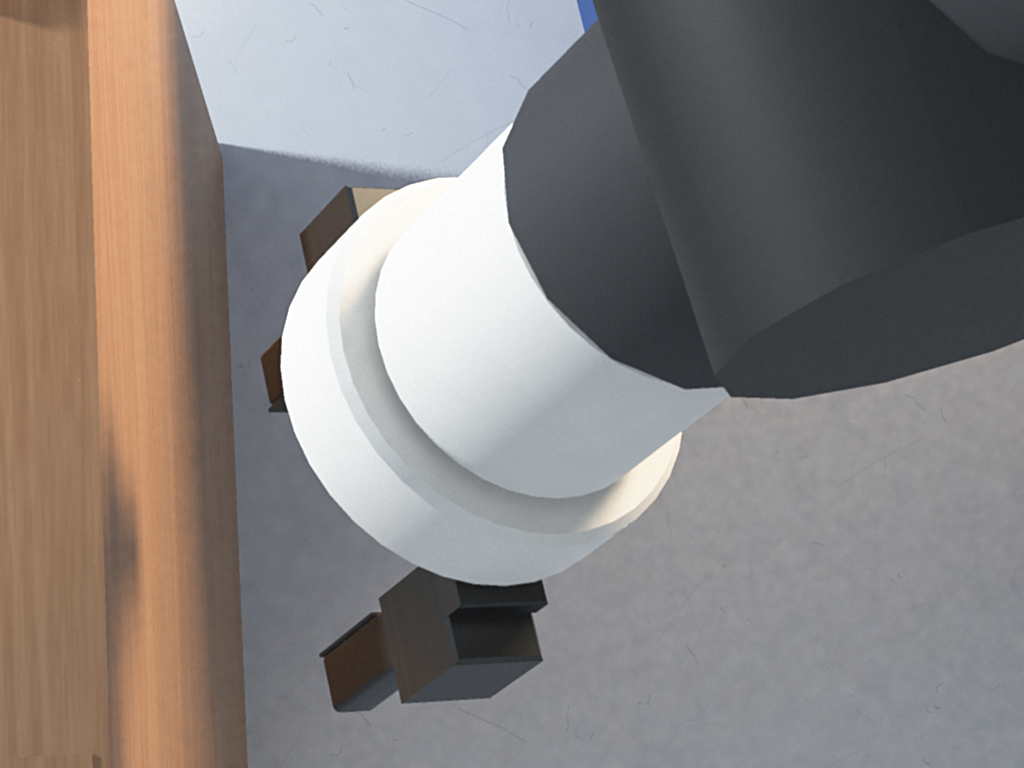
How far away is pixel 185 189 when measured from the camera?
2.737 ft

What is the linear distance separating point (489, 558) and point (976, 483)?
1.356 ft

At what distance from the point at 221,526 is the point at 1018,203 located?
492 mm

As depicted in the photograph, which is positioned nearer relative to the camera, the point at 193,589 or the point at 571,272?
the point at 571,272

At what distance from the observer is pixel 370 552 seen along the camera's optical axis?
3.093ft

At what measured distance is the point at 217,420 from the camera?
35.16 inches

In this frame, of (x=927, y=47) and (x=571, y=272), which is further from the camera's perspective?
(x=571, y=272)

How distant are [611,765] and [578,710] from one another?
0.021m

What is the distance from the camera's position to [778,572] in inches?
37.06

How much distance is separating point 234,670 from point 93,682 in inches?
12.02

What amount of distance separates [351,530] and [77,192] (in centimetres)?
33.9

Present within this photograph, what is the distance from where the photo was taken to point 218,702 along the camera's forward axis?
83.8 centimetres

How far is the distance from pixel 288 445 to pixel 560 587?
4.02 inches

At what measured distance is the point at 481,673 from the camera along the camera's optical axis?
1.926 feet

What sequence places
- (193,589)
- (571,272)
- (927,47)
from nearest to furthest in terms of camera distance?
(927,47) < (571,272) < (193,589)

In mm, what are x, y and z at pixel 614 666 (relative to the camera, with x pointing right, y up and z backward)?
(33, -92, -934)

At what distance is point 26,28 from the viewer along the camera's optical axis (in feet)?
2.066

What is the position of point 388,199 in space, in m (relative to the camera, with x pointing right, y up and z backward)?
(-0.025, 0.037, -0.581)

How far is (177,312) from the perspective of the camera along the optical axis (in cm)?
78.8

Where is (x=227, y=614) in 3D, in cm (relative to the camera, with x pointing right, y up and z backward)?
(-8.8, -7.1, -88.6)

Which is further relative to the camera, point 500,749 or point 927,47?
point 500,749

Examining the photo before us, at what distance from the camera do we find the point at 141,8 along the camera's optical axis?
744mm

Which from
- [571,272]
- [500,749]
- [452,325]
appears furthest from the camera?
[500,749]
